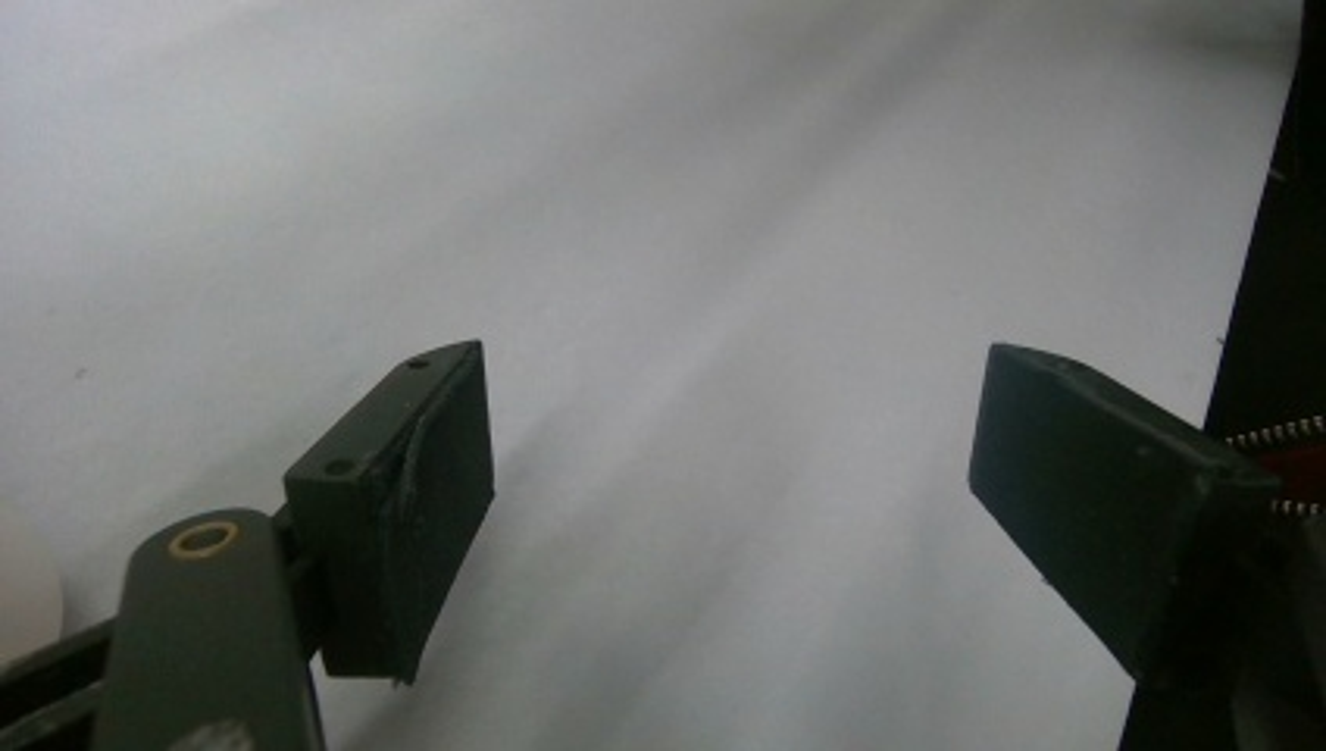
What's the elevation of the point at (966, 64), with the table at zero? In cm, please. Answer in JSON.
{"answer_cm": 0.0}
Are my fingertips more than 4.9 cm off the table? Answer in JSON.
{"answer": false}
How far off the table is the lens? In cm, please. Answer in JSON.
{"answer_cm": 12.3}
